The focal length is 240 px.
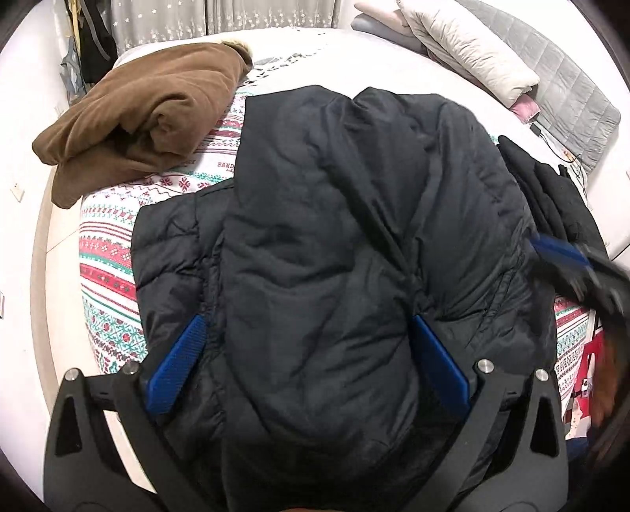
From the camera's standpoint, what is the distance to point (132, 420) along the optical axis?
3.9cm

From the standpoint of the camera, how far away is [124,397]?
46 mm

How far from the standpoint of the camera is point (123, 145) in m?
0.196

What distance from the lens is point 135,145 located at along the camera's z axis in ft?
0.666

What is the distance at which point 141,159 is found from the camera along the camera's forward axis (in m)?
0.208
